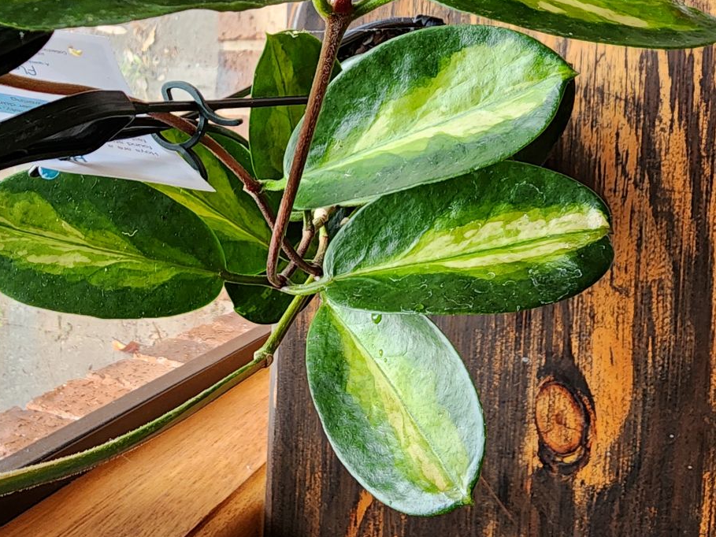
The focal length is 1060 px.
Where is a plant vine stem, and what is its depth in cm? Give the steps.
Location: (305, 138)
Opposite edges: (269, 281), (339, 16)
Apparent size = √((339 - 269)² + (281 - 16)²) = 274 px
Actual size ≈ 8.1 cm
Distance from the camera = focal length × actual size / apparent size = 1060 × 8.1 / 274 = 31.3 cm
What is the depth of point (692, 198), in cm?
41.5
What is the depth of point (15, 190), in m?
0.367
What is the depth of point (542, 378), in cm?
44.1
